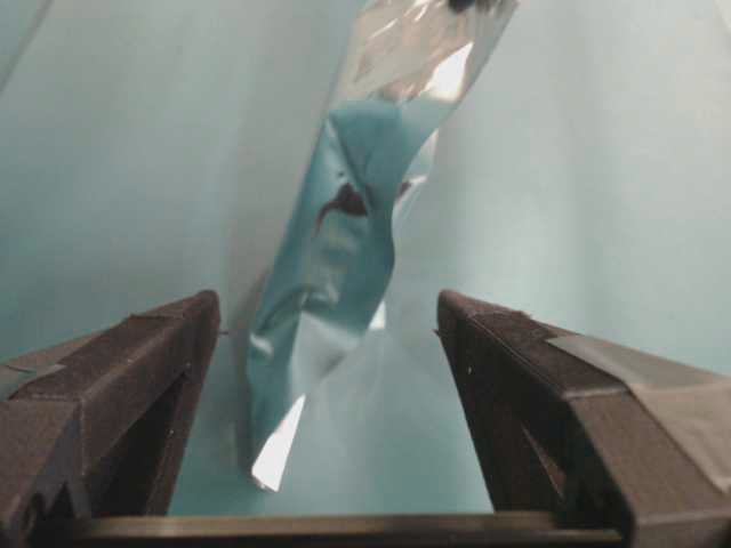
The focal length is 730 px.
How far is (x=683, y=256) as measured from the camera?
0.840 feet

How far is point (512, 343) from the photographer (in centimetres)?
11.2

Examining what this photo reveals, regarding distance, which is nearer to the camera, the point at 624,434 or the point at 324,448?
the point at 624,434

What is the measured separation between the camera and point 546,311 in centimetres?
22.9

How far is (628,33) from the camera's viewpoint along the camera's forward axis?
32.9cm

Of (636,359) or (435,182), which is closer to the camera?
(636,359)

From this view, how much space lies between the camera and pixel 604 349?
106 mm

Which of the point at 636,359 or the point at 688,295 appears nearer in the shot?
the point at 636,359

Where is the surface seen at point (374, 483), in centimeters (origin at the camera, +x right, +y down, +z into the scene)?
(0.6, 5.8, 19.8)

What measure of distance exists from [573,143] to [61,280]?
7.63 inches

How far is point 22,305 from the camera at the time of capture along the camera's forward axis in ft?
0.713

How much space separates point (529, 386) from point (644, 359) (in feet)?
0.055

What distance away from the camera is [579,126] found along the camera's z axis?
0.955 ft

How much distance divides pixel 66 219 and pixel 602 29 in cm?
24.6

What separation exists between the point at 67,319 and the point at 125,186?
0.054 metres

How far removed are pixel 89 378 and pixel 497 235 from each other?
17.4 cm

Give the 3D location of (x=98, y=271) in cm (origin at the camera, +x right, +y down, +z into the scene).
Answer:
(-7.9, 0.1, 22.6)

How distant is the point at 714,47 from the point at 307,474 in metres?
0.270

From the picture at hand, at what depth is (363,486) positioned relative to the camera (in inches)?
7.75

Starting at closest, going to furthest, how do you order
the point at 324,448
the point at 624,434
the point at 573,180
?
1. the point at 624,434
2. the point at 324,448
3. the point at 573,180

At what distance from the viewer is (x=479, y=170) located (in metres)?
0.265

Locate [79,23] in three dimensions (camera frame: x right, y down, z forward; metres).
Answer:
(-0.111, -0.101, 0.296)

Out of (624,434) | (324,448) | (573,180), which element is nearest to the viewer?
(624,434)
